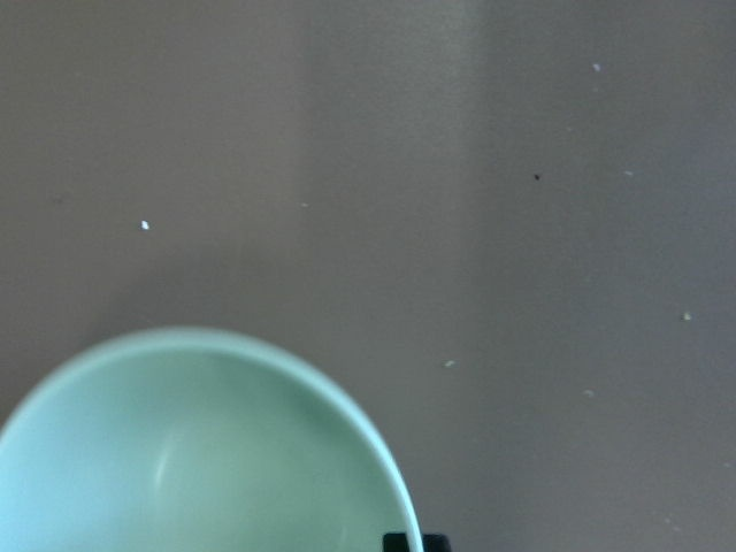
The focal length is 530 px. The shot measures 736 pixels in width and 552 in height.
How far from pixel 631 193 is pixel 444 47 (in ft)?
0.28

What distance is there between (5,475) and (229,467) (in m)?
0.07

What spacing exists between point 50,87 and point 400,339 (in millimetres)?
171

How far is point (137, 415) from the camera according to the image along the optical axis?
18.3 cm

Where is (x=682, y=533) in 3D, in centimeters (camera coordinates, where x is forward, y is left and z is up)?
(18.6, -11.0, -9.1)

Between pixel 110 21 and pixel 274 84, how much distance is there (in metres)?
0.07

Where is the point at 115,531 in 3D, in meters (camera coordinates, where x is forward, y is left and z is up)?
(0.184, 0.088, -0.089)

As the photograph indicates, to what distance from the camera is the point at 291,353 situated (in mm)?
200

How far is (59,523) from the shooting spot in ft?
0.57

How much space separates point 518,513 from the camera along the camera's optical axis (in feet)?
0.63

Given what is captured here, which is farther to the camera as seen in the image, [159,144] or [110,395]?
[159,144]

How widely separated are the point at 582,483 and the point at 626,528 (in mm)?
22

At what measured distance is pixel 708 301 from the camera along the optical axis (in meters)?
0.18

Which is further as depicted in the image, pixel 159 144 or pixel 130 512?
pixel 159 144

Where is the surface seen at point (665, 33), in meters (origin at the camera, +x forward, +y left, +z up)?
(0.187, -0.104, 0.085)

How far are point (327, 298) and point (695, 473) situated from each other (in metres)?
0.14

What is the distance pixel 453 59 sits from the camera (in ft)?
0.64

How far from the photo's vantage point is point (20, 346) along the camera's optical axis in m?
0.21

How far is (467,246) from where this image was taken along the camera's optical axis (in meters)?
0.19

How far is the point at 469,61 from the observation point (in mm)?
194

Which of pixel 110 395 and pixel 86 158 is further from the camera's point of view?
pixel 86 158
